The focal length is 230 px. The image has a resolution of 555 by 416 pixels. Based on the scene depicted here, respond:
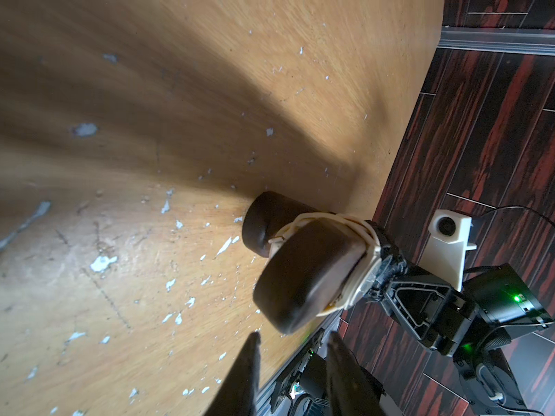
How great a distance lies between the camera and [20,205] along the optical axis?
80mm

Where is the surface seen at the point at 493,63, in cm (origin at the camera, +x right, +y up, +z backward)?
(53.3, 33.5, -55.0)

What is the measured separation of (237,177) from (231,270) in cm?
7.3

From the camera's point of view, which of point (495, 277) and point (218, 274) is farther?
point (495, 277)

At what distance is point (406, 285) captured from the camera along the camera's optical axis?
0.779ft

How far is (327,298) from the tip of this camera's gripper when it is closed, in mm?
43

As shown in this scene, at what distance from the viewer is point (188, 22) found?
100 mm

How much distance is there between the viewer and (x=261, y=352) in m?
0.301

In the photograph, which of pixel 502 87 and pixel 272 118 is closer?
pixel 272 118

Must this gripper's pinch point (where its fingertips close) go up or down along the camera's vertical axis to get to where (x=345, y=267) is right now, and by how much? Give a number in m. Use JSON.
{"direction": "up", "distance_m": 0.020}

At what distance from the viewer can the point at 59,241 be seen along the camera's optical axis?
0.091 meters

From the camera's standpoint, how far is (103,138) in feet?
0.299

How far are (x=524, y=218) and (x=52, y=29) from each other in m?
0.781

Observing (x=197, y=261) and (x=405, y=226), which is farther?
(x=405, y=226)

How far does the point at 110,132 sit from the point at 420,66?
61.0 centimetres

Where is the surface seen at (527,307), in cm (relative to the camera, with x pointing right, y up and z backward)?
(28.2, -10.5, -24.5)

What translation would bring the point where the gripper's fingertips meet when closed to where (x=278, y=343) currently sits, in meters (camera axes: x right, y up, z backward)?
(-0.003, -0.136, -0.249)

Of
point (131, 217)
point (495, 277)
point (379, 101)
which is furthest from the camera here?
point (379, 101)

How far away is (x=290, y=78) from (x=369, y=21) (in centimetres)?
14.0

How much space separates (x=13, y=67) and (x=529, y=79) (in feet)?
2.744

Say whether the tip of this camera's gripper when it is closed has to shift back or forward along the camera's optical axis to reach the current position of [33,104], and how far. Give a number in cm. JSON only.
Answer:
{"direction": "back", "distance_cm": 2.0}

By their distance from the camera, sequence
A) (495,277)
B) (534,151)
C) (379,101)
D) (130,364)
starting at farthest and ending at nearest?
1. (534,151)
2. (379,101)
3. (495,277)
4. (130,364)

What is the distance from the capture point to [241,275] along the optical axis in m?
0.201

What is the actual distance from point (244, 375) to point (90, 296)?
0.081 m

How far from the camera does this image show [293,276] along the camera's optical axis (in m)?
0.115

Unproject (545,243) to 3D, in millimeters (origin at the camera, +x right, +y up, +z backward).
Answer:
(606, -75, -492)

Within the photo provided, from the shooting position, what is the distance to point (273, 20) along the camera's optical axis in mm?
135
